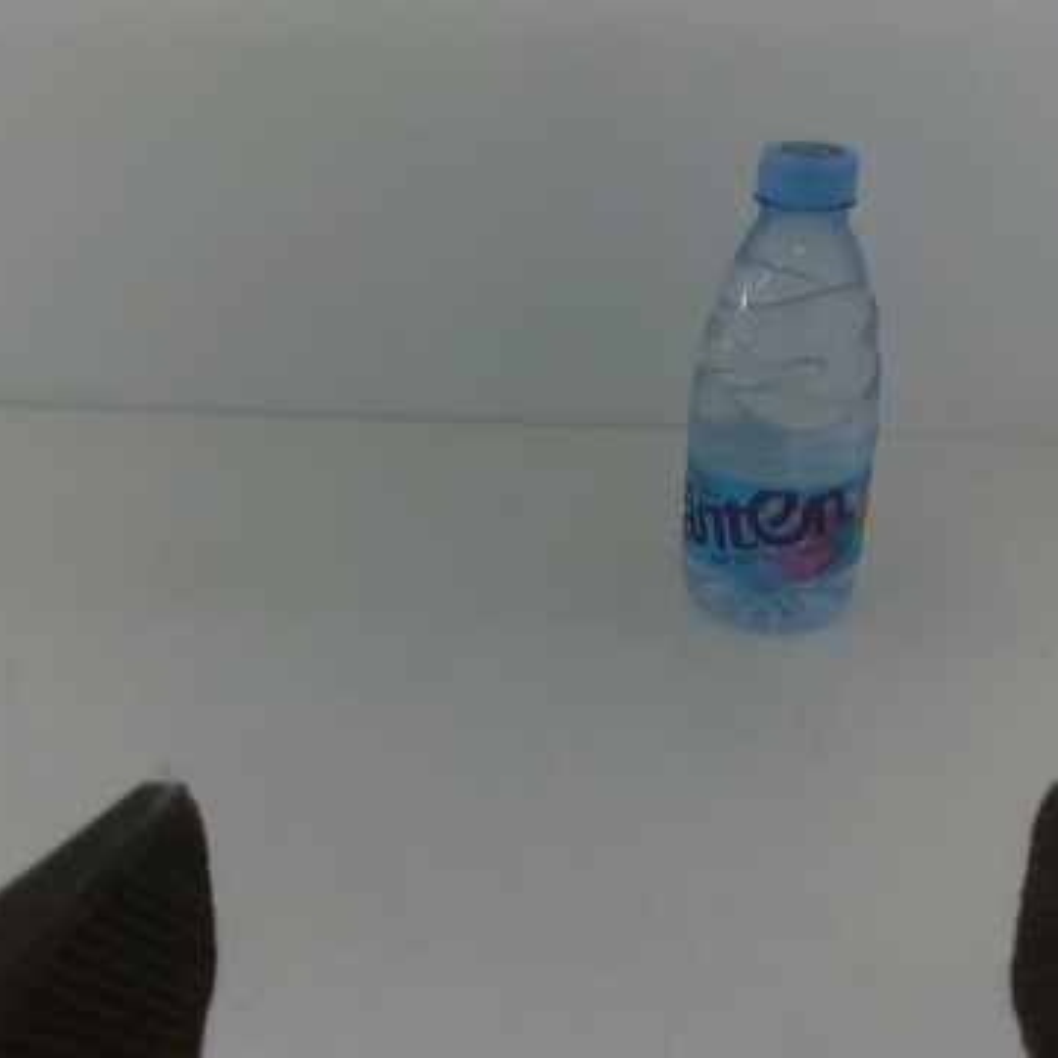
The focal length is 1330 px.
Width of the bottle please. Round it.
6 cm

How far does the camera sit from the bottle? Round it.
43 cm

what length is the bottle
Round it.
17 cm

